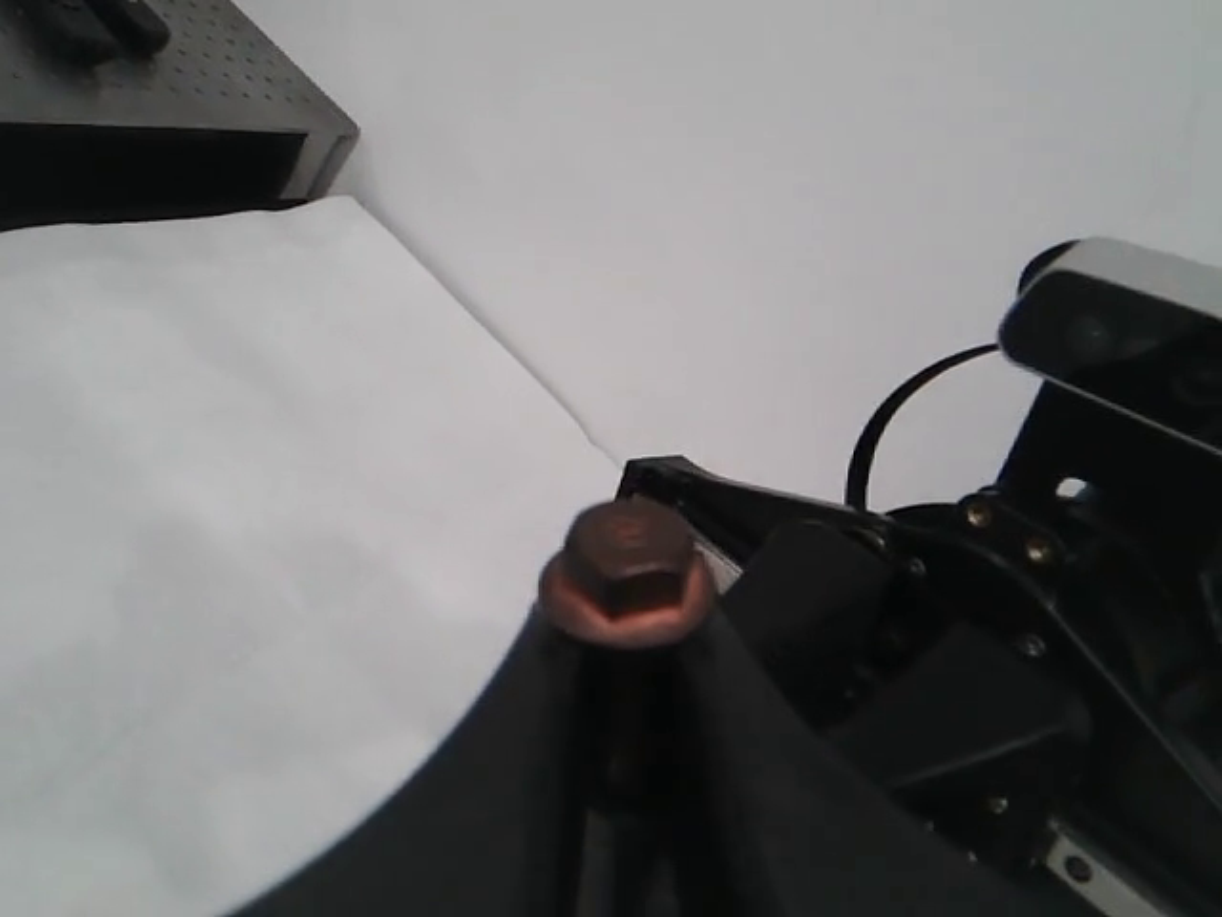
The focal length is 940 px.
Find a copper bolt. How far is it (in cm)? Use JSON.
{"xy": [631, 583], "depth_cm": 9.7}
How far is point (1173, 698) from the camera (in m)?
0.171
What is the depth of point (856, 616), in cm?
17.6
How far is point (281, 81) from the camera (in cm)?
75.2
